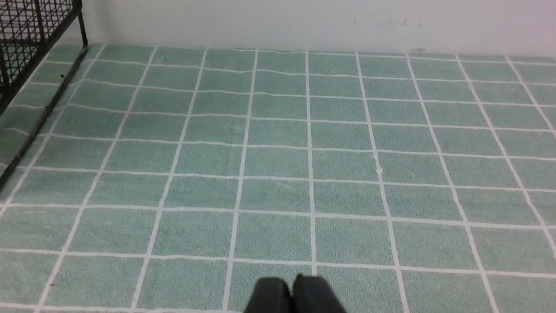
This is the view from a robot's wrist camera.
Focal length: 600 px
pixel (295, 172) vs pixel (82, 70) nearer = pixel (295, 172)
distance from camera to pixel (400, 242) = 37.1 cm
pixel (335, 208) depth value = 39.2 cm
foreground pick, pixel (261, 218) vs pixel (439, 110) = pixel (261, 218)
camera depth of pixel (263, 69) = 55.4 cm
